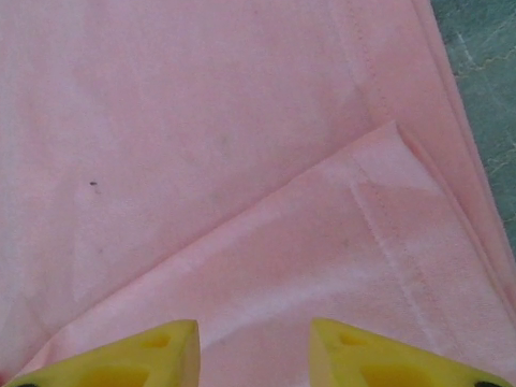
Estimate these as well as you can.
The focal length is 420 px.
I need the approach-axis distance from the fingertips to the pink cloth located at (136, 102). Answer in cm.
Roughly 8.9 centimetres.
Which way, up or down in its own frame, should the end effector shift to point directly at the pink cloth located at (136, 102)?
You'd move up.
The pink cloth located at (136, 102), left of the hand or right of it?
The pink cloth located at (136, 102)? left.
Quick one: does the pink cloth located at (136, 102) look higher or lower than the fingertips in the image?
In the image, the pink cloth located at (136, 102) appears higher than the fingertips.
